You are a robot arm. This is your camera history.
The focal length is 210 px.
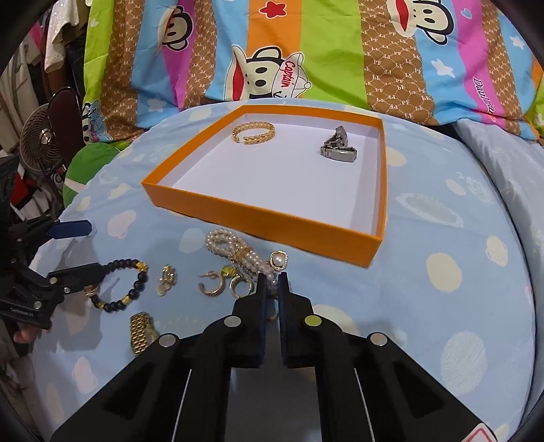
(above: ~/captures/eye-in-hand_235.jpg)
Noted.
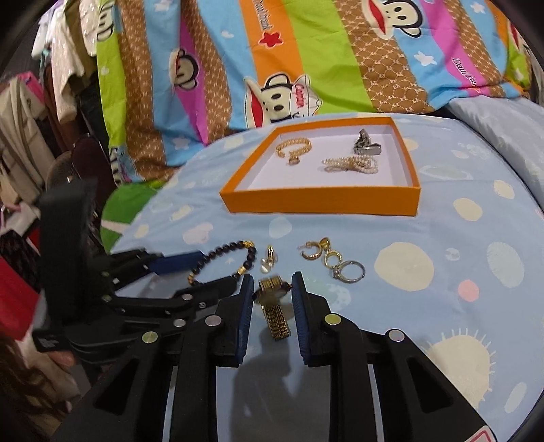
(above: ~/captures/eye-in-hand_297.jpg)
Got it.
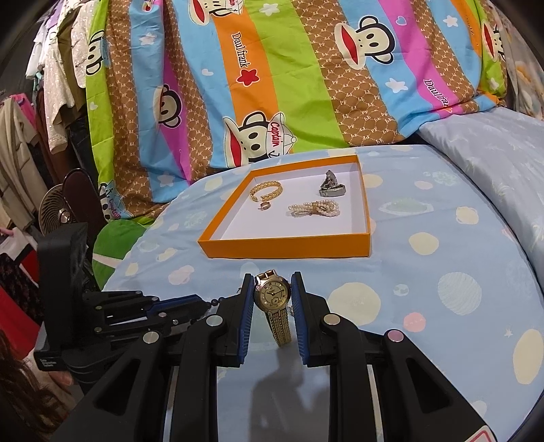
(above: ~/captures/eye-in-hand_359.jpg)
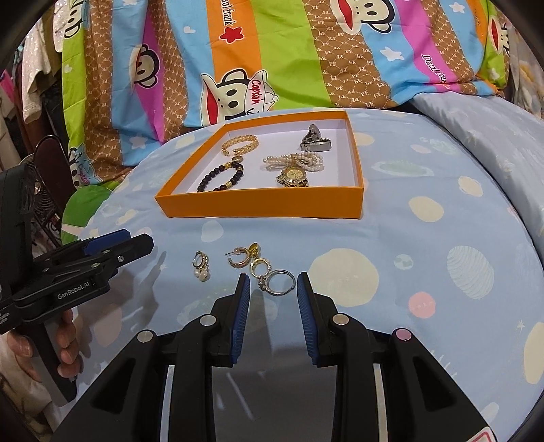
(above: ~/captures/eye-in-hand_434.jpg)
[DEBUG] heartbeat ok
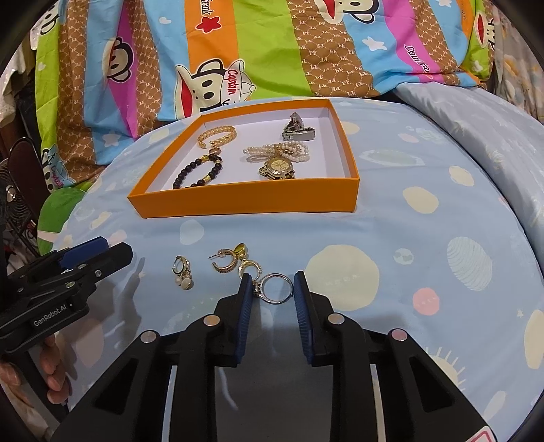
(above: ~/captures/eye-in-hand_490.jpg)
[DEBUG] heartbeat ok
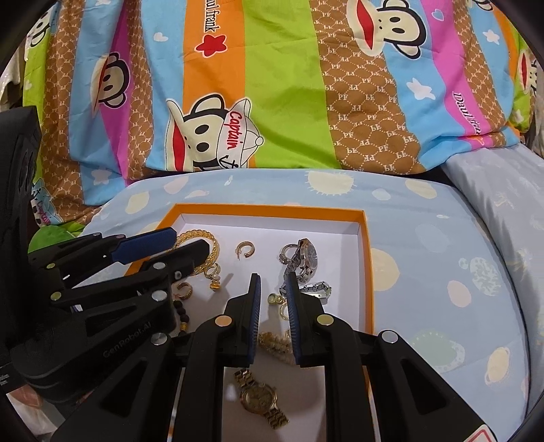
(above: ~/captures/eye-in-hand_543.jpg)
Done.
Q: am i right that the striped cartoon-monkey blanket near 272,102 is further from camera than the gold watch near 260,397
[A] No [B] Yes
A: [B] Yes
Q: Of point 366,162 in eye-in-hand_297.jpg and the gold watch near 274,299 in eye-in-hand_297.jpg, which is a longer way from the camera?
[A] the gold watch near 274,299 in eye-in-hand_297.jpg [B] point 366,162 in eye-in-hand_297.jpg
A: [B] point 366,162 in eye-in-hand_297.jpg
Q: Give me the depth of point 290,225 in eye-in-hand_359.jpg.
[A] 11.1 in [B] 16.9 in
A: [A] 11.1 in
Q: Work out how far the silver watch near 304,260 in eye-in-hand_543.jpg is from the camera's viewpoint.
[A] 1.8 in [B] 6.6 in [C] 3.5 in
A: [B] 6.6 in
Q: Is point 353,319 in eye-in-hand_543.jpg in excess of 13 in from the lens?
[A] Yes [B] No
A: [B] No
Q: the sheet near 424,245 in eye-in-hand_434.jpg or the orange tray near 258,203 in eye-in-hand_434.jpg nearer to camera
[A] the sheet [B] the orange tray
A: [A] the sheet
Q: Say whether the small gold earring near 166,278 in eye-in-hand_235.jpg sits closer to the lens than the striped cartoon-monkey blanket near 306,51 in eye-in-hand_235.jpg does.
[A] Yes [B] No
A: [A] Yes
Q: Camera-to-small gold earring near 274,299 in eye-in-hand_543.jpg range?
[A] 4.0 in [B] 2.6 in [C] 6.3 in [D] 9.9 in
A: [C] 6.3 in
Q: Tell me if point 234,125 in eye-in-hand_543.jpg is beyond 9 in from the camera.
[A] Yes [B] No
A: [A] Yes
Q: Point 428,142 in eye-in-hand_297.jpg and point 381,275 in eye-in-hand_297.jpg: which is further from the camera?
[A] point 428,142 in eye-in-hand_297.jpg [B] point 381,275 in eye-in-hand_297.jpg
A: [A] point 428,142 in eye-in-hand_297.jpg
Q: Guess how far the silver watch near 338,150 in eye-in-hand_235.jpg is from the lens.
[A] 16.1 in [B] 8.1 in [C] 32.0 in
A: [B] 8.1 in
